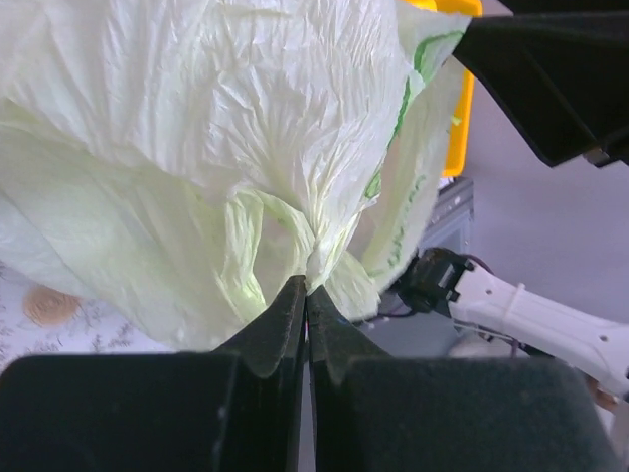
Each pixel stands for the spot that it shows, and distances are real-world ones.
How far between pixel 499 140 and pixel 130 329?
0.650m

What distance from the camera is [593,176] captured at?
617 millimetres

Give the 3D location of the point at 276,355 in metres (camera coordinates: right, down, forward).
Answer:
(-0.007, 0.023, 0.076)

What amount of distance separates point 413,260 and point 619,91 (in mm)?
431

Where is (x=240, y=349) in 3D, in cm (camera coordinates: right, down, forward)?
(-1.5, 2.3, 7.9)

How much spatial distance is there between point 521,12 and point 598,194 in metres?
0.545

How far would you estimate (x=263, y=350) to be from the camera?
0.079 metres

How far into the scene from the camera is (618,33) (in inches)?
5.52

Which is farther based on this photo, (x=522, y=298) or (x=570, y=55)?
(x=522, y=298)

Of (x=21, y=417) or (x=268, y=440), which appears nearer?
(x=21, y=417)

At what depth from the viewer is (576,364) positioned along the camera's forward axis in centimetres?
42.2

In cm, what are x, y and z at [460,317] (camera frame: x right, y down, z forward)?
(18.5, 10.3, 50.1)

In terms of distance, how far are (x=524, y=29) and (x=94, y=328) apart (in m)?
0.384

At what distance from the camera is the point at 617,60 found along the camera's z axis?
0.149m

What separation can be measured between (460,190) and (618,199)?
0.797 ft

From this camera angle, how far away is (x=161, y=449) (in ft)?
0.094

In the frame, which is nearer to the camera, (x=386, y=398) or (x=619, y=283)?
(x=386, y=398)

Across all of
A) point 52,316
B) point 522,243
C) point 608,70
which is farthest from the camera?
point 522,243

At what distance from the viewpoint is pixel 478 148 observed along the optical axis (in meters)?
0.732

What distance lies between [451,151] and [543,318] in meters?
0.278

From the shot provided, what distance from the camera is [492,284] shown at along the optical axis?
486mm

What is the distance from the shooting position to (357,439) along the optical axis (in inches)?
1.24

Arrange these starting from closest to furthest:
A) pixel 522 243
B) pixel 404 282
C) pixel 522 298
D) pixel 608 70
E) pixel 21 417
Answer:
pixel 21 417, pixel 608 70, pixel 522 298, pixel 404 282, pixel 522 243
